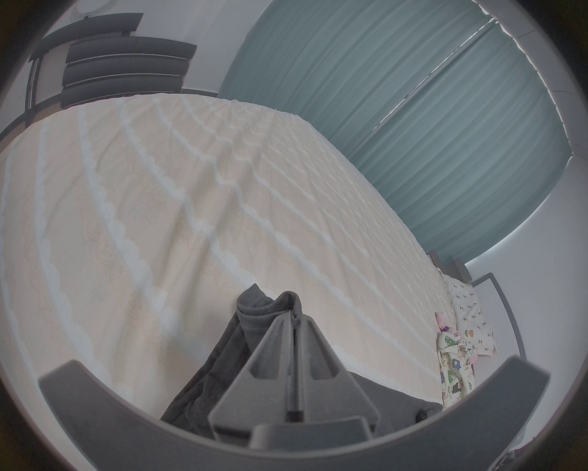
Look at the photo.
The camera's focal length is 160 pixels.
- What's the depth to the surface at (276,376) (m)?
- 0.048 metres.
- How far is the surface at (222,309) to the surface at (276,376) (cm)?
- 9.6 centimetres.
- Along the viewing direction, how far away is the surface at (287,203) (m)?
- 0.269 metres.
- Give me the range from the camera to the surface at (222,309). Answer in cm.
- 12.5 centimetres.
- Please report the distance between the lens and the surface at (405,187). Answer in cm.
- 117.6 centimetres.
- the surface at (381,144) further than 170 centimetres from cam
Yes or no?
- No.
